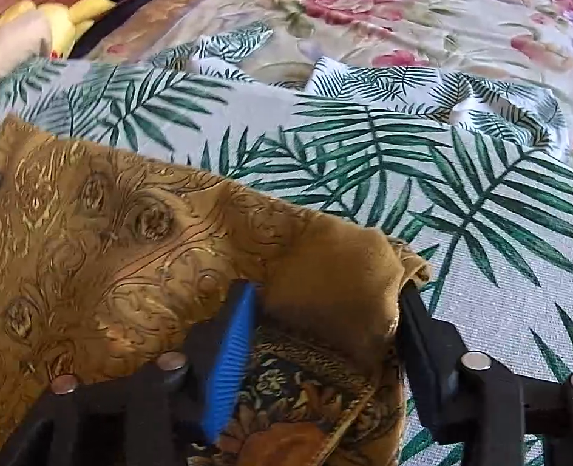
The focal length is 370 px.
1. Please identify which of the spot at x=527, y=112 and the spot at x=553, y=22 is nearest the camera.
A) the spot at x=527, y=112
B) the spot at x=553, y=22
A) the spot at x=527, y=112
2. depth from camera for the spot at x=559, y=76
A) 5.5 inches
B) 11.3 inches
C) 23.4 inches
C) 23.4 inches
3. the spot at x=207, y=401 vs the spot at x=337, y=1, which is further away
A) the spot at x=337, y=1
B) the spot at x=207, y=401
A) the spot at x=337, y=1
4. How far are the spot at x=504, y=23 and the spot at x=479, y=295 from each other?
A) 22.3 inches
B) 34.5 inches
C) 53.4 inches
B) 34.5 inches
